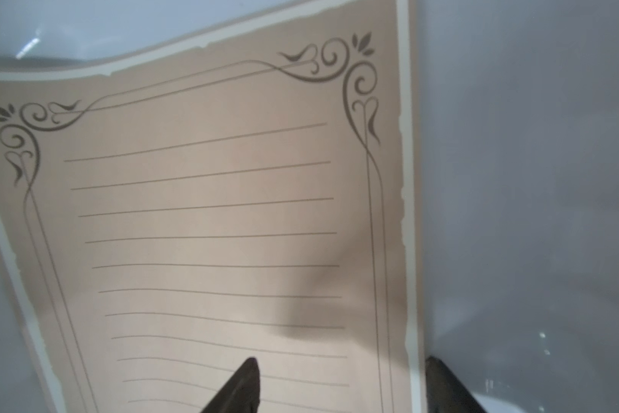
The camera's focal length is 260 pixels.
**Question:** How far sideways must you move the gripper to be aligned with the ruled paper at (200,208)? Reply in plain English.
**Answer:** 5.8 cm left to line up with the ruled paper.

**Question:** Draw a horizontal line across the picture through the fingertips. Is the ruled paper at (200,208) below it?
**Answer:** No.

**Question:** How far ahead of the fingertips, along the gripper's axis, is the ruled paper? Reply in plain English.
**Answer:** 3.2 cm more.

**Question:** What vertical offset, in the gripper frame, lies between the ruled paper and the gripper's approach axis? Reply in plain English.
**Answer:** Nudge it 4.6 cm up.

